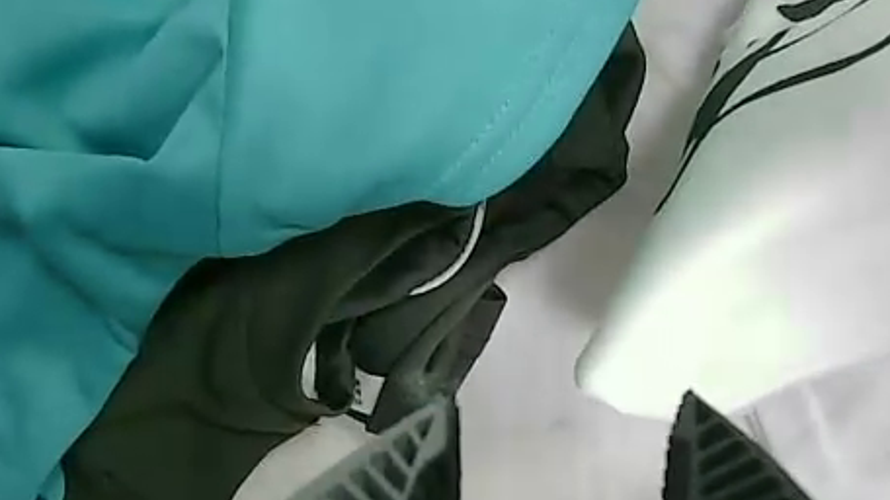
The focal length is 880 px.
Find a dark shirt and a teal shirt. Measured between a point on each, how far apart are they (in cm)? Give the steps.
Dark shirt: at (332, 303), depth: about 22.2 cm
Teal shirt: at (219, 49), depth: about 18.6 cm
Gap in the image plane: about 5.7 cm
Depth gap = 22.2 - 18.6 = 3.6 cm
Straight-line distance = sqrt(gap in the image plane^2 + depth gap^2) = sqrt(5.7^2 + 3.6^2) = 6.7 cm
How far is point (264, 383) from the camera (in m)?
0.23
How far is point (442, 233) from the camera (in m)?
0.22
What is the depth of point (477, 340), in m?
0.25
